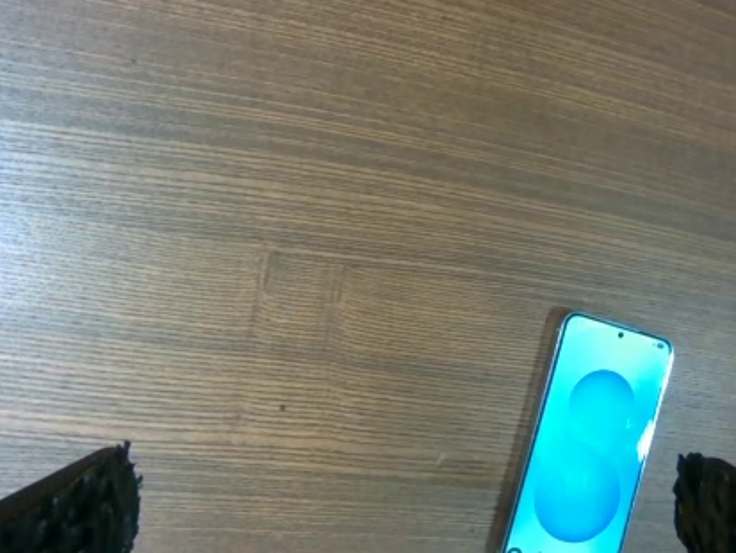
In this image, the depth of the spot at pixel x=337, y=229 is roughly 11 inches.
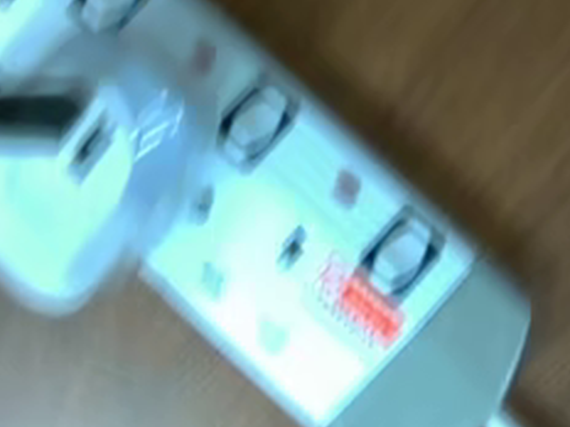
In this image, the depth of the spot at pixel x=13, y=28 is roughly 9 inches.
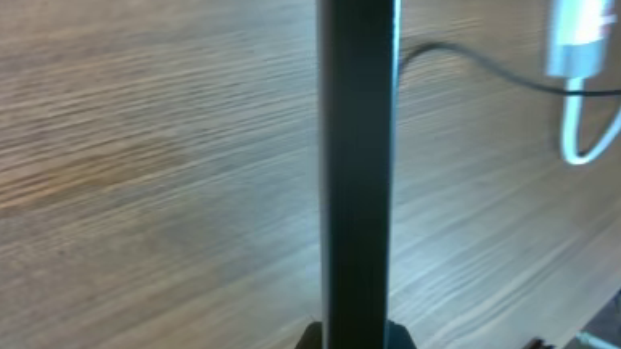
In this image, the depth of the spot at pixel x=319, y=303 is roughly 13 inches.
